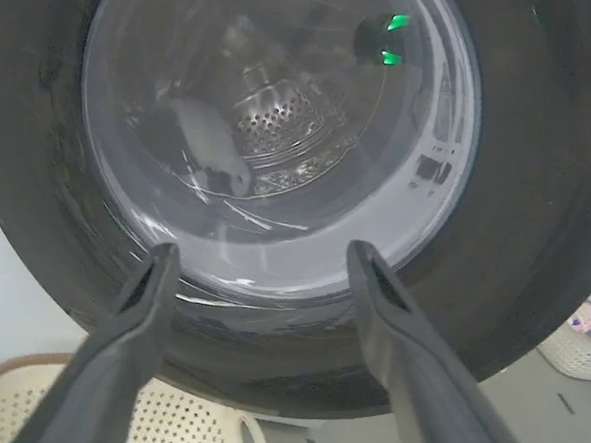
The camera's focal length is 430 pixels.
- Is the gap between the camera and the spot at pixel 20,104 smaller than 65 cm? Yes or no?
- Yes
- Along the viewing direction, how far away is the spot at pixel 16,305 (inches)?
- About 18.6 in
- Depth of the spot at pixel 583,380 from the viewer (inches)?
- About 51.4 in
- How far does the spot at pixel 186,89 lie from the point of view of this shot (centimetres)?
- About 41.5 cm
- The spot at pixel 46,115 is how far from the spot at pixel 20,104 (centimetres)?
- About 2.1 cm
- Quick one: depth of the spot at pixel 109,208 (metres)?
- About 0.409 m
